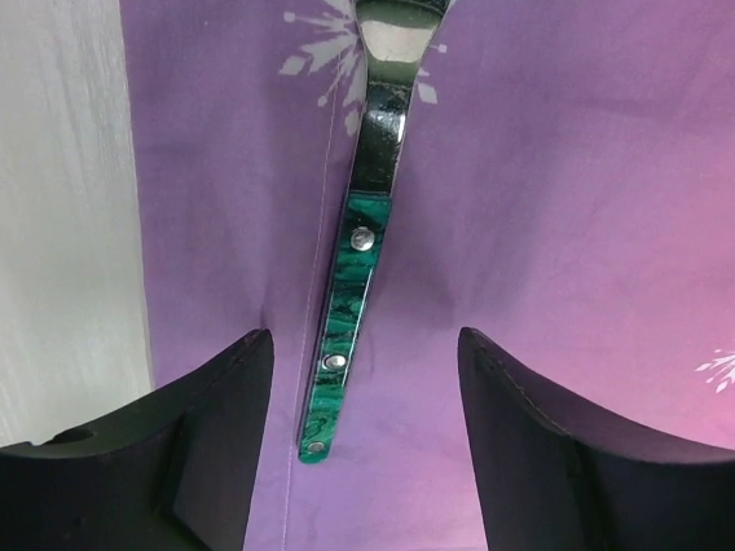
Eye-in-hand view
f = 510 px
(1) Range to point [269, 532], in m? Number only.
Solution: 0.231
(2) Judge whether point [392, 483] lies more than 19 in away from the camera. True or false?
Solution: false
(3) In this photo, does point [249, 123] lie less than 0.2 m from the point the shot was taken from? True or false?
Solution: true
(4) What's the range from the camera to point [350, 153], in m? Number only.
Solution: 0.128
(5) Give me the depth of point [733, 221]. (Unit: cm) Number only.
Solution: 15.2
